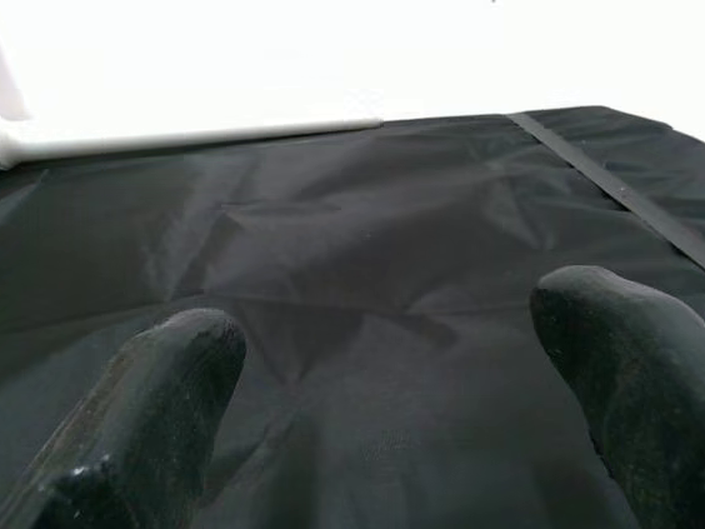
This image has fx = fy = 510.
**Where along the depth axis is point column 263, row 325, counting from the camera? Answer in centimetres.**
23.3 centimetres.

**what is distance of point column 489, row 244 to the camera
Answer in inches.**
11.8 inches.

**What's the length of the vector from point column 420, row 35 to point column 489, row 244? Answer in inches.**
10.0 inches.

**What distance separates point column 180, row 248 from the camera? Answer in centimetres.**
29.8 centimetres.

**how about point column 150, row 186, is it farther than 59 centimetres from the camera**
No.

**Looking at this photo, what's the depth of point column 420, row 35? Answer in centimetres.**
45.9 centimetres.

